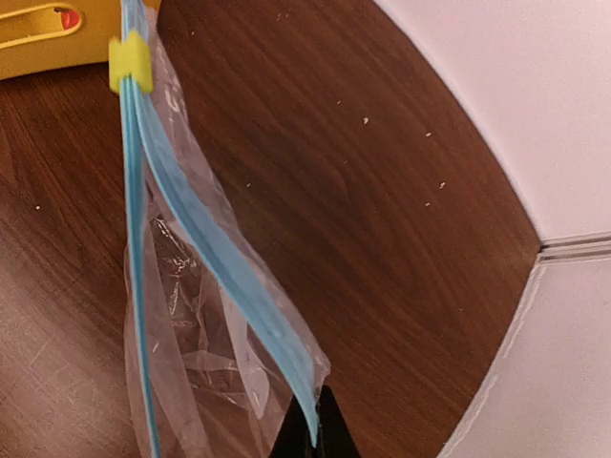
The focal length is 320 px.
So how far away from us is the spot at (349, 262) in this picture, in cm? Close to 27.1 cm.
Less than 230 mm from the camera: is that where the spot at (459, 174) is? no
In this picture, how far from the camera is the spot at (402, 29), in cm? Close to 35.3 cm.
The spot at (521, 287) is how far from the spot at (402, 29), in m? 0.388 m
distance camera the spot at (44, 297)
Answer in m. The spot at (44, 297) sits about 0.167 m away.
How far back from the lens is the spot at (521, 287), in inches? Depth: 15.3 in.
